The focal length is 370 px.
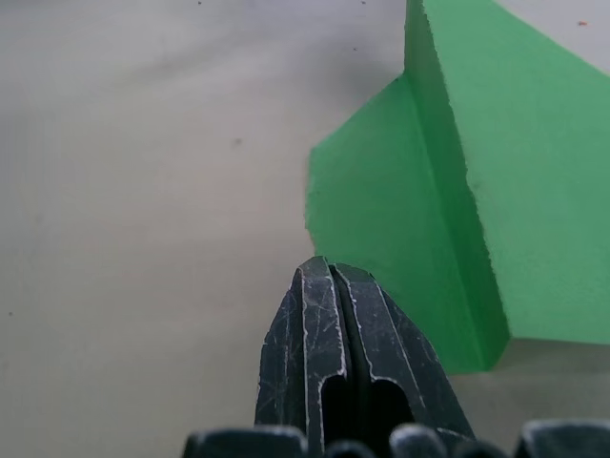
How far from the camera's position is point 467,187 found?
94 millimetres

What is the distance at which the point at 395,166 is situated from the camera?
0.13 metres

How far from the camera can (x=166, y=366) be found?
0.306 ft

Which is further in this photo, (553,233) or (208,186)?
(208,186)

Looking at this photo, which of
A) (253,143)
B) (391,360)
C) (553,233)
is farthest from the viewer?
(253,143)

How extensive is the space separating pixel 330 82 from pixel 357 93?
1.3 centimetres

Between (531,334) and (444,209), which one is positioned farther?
(444,209)

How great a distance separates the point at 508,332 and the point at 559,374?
2.3 centimetres

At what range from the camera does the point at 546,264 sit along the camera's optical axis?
80mm

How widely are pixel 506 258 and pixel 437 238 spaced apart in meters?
0.03

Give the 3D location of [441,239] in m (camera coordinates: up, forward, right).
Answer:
(-0.004, 0.107, 0.039)

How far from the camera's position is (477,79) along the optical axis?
11.3 centimetres

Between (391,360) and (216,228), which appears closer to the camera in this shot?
(391,360)

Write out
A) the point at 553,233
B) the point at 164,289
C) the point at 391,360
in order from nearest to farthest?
the point at 391,360, the point at 553,233, the point at 164,289

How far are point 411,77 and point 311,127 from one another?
43 millimetres

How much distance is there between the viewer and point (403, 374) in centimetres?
6.1

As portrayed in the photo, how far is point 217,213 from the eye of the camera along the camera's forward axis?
11.8 centimetres

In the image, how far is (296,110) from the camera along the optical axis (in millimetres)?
142

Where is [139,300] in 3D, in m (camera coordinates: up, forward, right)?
(-0.021, 0.103, -0.046)

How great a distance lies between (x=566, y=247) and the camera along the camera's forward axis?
82 millimetres

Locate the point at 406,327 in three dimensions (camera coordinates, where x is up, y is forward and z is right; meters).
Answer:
(-0.019, 0.070, 0.019)

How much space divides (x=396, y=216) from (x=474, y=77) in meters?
0.05

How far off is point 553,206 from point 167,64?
0.489 ft
